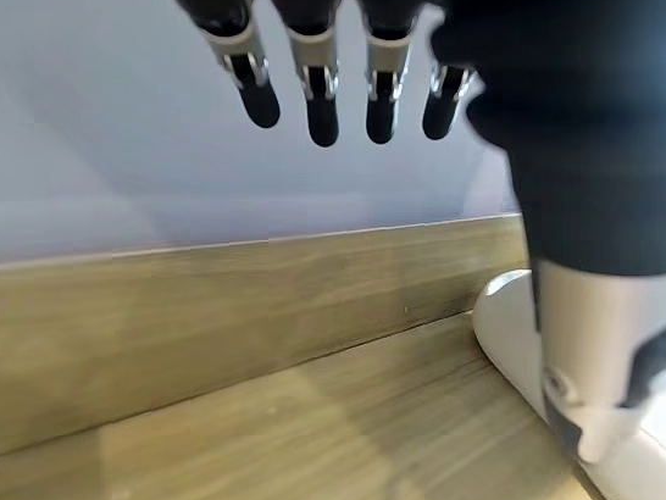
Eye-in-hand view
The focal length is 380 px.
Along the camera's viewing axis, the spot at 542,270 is 7 cm out.
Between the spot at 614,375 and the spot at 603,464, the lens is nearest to the spot at 614,375.
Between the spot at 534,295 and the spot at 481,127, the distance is 4 cm.
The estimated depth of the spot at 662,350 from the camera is 6 cm.
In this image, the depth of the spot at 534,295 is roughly 7 cm.
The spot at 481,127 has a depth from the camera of 6 cm.
